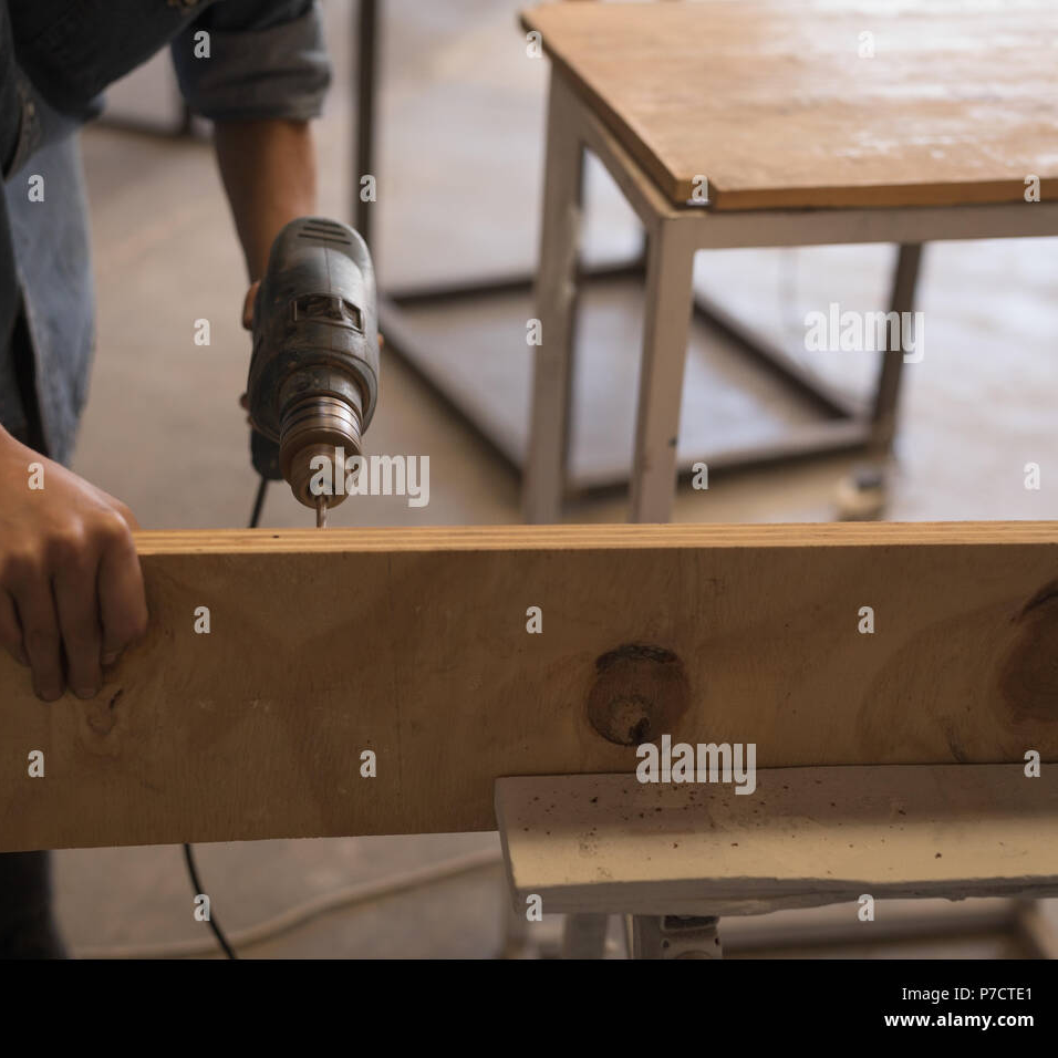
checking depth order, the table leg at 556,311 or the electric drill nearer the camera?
electric drill
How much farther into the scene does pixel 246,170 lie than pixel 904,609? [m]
0.4
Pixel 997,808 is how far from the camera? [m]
1.3
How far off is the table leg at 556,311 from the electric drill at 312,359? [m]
0.7
